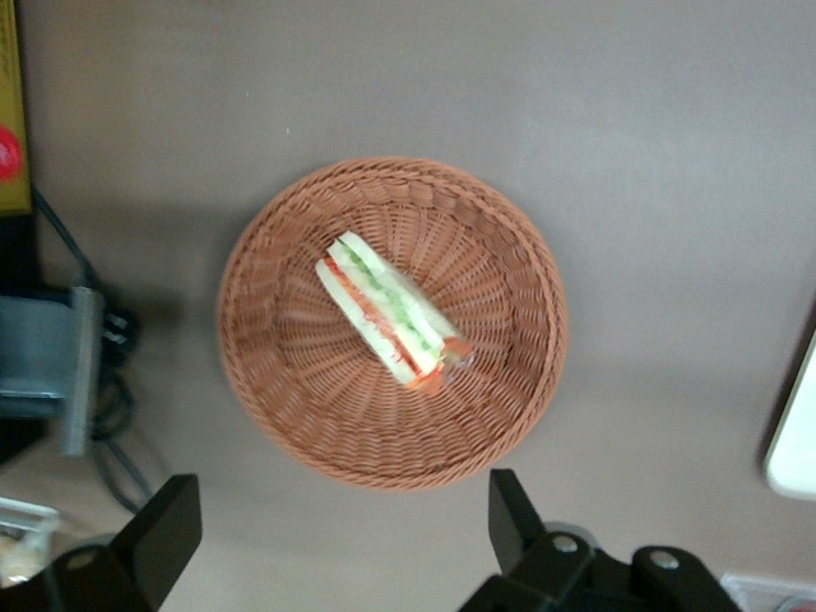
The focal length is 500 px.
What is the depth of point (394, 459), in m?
0.468
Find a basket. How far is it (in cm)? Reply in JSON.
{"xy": [268, 383], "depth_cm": 45.3}
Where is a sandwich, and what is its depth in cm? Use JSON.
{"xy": [389, 310], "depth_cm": 36.0}
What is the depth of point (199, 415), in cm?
50.4
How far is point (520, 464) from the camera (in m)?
0.508
